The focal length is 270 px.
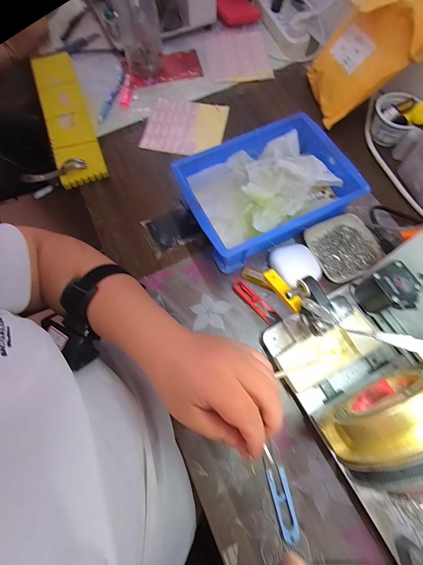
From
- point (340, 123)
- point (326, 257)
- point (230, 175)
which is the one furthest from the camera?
point (340, 123)

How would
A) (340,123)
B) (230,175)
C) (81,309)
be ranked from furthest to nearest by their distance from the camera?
(340,123)
(230,175)
(81,309)

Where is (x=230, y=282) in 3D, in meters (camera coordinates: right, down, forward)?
(0.030, 0.000, 0.434)

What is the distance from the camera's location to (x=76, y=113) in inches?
22.03

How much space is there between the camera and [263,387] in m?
0.21

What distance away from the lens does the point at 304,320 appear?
0.29m

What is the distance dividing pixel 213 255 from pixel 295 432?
27.5 centimetres

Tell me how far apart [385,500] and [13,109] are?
1.08 m

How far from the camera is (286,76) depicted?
59.4 cm

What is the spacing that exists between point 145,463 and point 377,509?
26.1 centimetres

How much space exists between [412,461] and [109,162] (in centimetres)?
57.9

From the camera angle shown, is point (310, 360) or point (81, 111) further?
point (81, 111)

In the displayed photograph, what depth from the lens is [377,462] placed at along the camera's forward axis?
7.22 inches

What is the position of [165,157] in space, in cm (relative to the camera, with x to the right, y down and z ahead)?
(-9.2, -24.8, 54.5)

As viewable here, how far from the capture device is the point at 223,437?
215 millimetres

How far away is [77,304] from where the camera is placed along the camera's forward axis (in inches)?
11.61

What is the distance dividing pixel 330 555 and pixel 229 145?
21.80 inches

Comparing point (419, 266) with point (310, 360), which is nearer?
point (419, 266)

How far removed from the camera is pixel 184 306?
0.41 meters

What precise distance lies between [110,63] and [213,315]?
0.67 meters

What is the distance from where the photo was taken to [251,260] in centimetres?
45.7

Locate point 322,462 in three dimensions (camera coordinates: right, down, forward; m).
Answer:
(0.139, 0.224, 0.343)

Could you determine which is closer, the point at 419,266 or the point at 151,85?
the point at 419,266
